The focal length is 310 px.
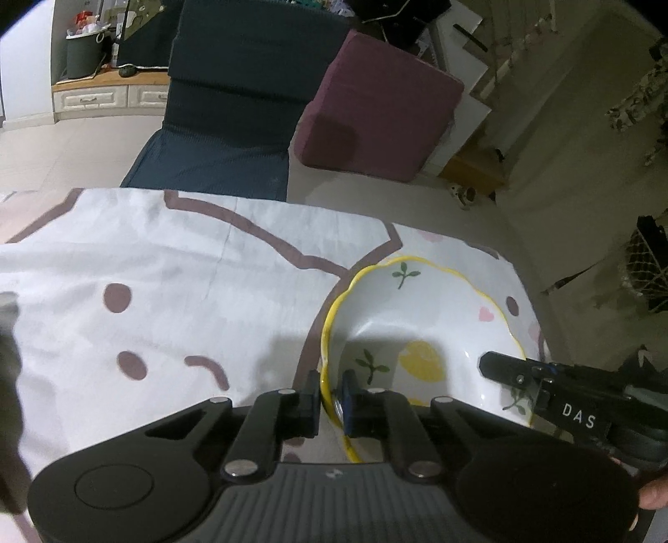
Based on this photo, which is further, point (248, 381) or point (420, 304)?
point (420, 304)

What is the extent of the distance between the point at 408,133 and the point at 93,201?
1683mm

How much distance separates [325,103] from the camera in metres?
1.21

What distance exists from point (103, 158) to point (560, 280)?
2873mm

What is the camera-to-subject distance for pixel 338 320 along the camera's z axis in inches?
6.50

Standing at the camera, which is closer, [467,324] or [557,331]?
[467,324]

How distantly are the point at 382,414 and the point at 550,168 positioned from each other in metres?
2.62

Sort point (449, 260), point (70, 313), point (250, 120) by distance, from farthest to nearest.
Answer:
point (250, 120) → point (449, 260) → point (70, 313)

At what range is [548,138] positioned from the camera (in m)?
1.77

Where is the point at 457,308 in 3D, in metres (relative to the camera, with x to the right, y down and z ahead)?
(0.085, 0.002, 0.202)

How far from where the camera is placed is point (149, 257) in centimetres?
17.4

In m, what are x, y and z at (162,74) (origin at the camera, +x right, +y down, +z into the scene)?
(-0.894, -1.207, 1.110)

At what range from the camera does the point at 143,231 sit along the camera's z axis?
179 mm

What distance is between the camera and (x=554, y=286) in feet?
6.18

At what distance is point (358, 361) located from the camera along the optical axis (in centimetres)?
18.0

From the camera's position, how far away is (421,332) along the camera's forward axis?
0.20m

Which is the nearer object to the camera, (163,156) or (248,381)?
(248,381)

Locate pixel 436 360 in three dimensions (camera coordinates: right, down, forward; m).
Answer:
(0.070, 0.037, 0.202)

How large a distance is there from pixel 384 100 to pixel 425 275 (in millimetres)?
1464

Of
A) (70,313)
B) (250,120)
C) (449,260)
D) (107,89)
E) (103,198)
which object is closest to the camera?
(70,313)

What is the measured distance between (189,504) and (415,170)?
2.02 metres

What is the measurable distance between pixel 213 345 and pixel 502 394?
0.611ft

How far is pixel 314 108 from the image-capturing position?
4.128ft
